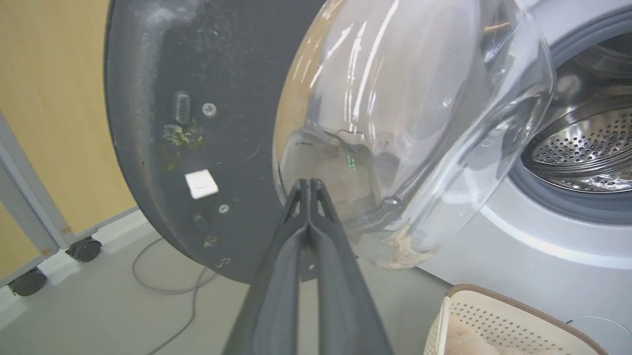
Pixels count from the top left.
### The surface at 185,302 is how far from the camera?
22.6 in.

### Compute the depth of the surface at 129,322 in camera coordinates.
20.8 in.

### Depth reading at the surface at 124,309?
21.7 in.

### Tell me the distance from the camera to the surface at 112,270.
25.4 in.

